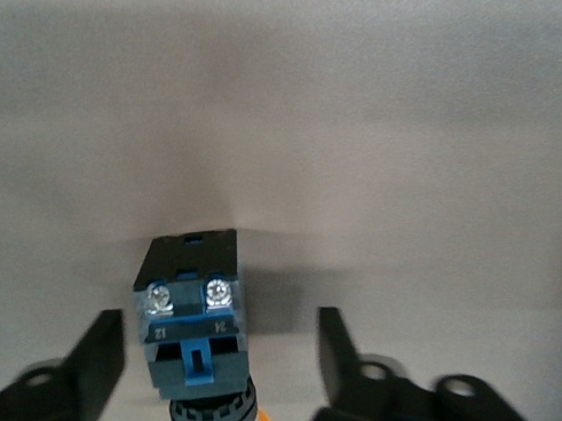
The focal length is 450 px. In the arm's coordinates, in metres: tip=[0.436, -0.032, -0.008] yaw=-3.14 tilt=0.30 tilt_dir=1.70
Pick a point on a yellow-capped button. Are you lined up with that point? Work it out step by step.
Yellow-capped button: at (191, 304)
Where the gripper would land: (222, 326)
Offset right in the image ≈ -0.007 m
Offset up in the image ≈ 0.035 m
Image right, in the arm's axes = (cos(yaw), sin(yaw)) = (cos(-3.14), sin(-3.14)) = (-1.000, -0.002)
Image up, in the arm's axes = (-sin(yaw), cos(yaw)) = (0.002, -1.000)
Move = offset right * image right + offset up * image up = -0.007 * (-1.000, -0.002) + 0.035 * (0.002, -1.000) = (0.007, -0.035) m
Goal = tip + move = (0.436, -0.032) + (0.007, -0.035) = (0.443, -0.067) m
Length of the move = sqrt(0.007^2 + (-0.035)^2) = 0.036 m
Lined up (within 0.02 m)? 0.036 >= 0.02, so no
